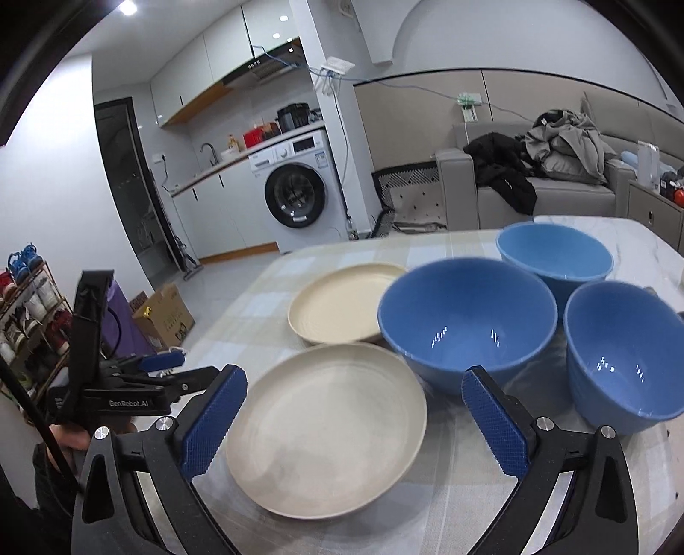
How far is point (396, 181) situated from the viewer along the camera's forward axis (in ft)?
7.185

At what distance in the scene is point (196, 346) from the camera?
45.3 centimetres

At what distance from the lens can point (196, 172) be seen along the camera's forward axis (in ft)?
8.423

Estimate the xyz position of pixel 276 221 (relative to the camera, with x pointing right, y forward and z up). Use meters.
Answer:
(-0.647, 2.066, 0.618)

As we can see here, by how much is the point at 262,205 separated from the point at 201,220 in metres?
0.873

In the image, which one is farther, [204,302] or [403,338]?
[204,302]

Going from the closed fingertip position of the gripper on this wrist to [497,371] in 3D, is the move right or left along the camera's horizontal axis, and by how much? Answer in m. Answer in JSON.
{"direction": "right", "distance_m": 0.104}

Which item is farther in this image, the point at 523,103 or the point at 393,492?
the point at 523,103

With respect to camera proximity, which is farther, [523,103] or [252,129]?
[252,129]

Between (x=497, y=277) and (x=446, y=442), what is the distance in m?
0.197

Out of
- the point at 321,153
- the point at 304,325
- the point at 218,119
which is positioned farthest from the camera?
the point at 218,119

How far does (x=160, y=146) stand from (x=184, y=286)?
67.19 inches

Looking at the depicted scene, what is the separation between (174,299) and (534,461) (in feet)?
5.986

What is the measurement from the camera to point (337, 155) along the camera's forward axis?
1.662m

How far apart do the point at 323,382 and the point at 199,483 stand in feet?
0.706

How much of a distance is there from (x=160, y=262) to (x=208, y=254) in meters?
1.102

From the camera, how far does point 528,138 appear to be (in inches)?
53.32

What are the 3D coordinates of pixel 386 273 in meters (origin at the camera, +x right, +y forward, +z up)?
(0.060, 0.491, 0.041)

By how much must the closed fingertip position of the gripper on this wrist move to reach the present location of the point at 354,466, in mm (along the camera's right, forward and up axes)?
(-1, 84, -128)

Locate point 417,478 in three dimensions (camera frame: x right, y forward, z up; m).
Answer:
(0.056, 0.187, -0.164)

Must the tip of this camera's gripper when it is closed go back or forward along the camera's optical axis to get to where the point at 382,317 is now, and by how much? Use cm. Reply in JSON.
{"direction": "forward", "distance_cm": 12.7}

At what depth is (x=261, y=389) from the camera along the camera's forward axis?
0.296 metres

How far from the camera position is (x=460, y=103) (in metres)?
1.597

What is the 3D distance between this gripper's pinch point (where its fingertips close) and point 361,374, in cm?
18.1

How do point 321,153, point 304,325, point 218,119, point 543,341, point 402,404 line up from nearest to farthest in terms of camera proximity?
point 543,341 < point 402,404 < point 304,325 < point 321,153 < point 218,119

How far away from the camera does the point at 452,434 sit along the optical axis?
0.215 metres

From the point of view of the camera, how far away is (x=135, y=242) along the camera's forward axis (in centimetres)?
253.3
